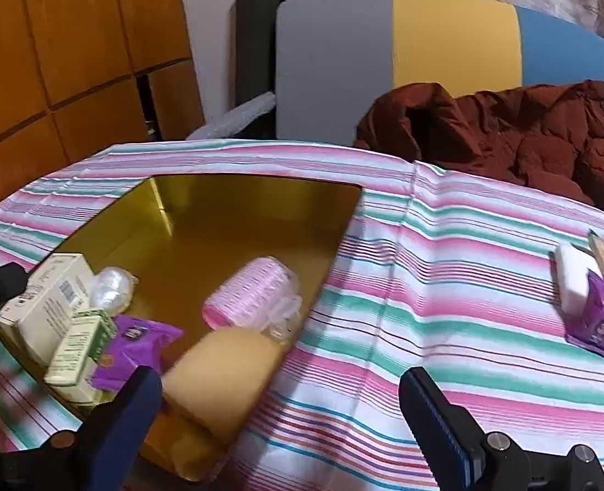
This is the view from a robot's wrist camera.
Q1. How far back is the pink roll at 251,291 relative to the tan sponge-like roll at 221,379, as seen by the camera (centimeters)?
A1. Approximately 7.1 cm

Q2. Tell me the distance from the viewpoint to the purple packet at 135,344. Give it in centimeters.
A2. Approximately 18.8 cm

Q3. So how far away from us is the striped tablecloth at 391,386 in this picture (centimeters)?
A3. Approximately 20.3 cm

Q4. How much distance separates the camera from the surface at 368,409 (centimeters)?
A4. Approximately 18.6 cm

